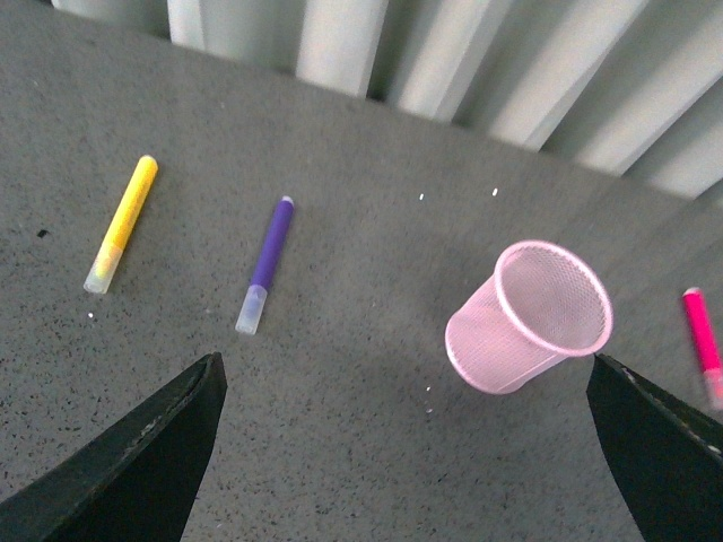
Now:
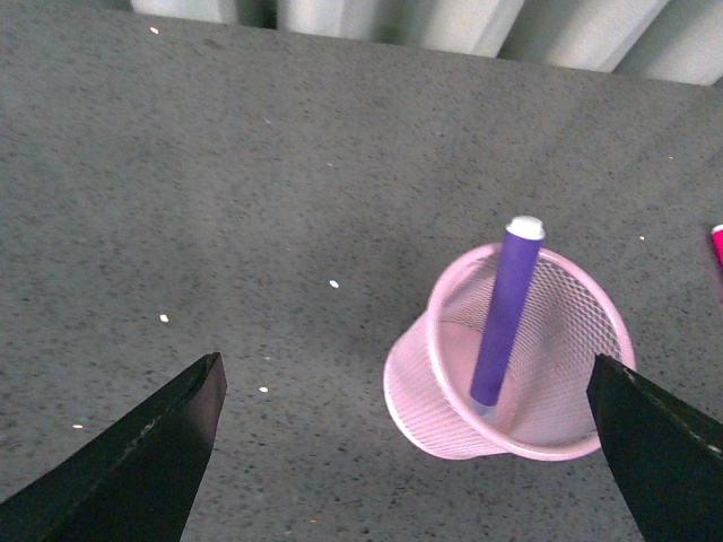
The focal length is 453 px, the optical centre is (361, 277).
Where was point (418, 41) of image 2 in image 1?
[484, 130]
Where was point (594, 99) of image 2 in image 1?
[607, 191]
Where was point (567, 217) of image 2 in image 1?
hidden
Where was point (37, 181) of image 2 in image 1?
[236, 172]
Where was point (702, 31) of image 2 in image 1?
[687, 157]
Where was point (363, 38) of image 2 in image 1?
[446, 122]
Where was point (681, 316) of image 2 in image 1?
[655, 344]
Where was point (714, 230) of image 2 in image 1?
[684, 294]
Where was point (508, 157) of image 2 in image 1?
[541, 217]
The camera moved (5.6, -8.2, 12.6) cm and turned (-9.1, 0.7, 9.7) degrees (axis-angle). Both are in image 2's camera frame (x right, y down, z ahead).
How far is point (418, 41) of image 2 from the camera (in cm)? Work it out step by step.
Same point in image 1: (484, 130)
Lens distortion: small
With the camera's turn undone = (484, 130) rotated by (9.1, -0.7, -9.7) degrees = (452, 26)
Parallax in x = 452 - 418 = 34 px
Pixels from centre = 452 - 361 = 91 px
Depth = (focal length * move right - pixels from centre * move ahead) / parallax = (453 * 5.6 - 91 * 12.6) / 34 = (2536.8 - 1146.6) / 34 = 1390.2 / 34 = 40.9 cm
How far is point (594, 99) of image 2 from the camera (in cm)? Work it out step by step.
Same point in image 1: (607, 191)
Lens distortion: small
With the camera's turn undone = (607, 191) rotated by (9.1, -0.7, -9.7) degrees = (587, 72)
Parallax in y = 72 - 99 = -27 px
Pixels from centre = 72 - 277 = -205 px
Depth = (focal length * move down - pixels from centre * move ahead) / parallax = (453 * (-8.2) - (-205) * 12.6) / (-27) = (-3714.6 - (-2583)) / (-27) = -1131.6 / (-27) = 41.9 cm
